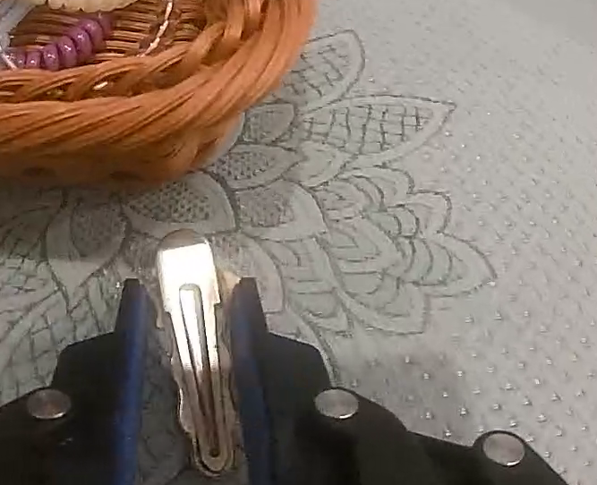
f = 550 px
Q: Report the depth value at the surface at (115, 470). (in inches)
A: 2.7 in
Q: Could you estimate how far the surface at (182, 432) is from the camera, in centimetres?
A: 11.4 cm
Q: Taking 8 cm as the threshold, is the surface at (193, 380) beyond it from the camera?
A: yes
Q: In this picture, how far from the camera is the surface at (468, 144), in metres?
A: 0.165 m
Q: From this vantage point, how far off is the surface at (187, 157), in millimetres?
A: 132 mm
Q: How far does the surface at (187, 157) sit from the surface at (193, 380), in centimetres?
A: 5.4 cm
